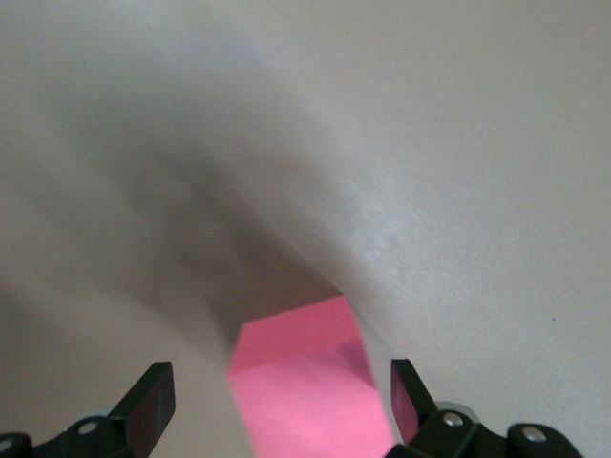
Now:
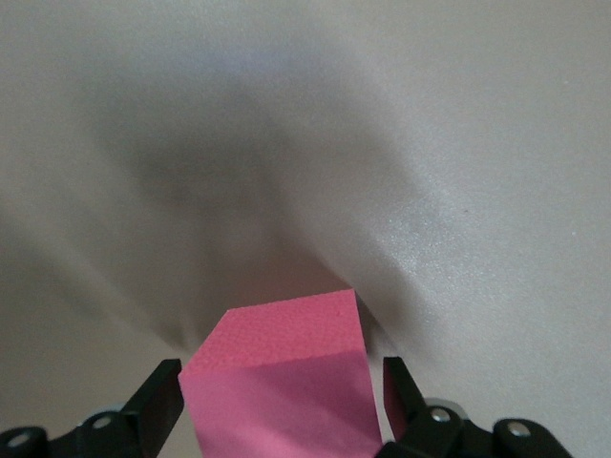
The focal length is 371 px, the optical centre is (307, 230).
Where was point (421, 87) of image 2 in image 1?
[390, 136]
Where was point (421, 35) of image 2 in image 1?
[387, 97]
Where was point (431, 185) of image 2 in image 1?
[404, 210]
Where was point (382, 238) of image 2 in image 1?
[369, 253]
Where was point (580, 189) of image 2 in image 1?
[514, 205]
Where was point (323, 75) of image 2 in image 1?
[314, 131]
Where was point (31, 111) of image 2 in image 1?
[73, 171]
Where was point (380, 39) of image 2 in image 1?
[356, 101]
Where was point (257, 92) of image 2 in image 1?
[262, 146]
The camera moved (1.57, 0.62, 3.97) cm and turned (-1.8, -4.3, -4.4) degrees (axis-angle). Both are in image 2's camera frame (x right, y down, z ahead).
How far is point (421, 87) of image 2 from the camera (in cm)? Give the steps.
In image 1: (390, 136)
Lens distortion: small
Without the rotation = (390, 136) rotated by (1.8, 4.3, 4.4) degrees = (428, 129)
Shift in y = 129 − 87 = 42 px
Pixels from centre = 129 − 230 = -101 px
Depth = (focal length × move down − pixels from centre × move ahead) ÷ shift = (371 × 0.62 − (-101) × 3.97) ÷ 42 = (230.02 − (-400.97)) ÷ 42 = 630.99 ÷ 42 = 15.0 cm
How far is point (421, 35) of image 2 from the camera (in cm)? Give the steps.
In image 1: (387, 97)
Lens distortion: small
Without the rotation = (387, 97) rotated by (1.8, 4.3, 4.4) degrees = (429, 89)
Shift in y = 89 − 35 = 54 px
Pixels from centre = 89 − 230 = -141 px
Depth = (focal length × move down − pixels from centre × move ahead) ÷ shift = (371 × 0.62 − (-141) × 3.97) ÷ 54 = (230.02 − (-559.77)) ÷ 54 = 789.79 ÷ 54 = 14.6 cm
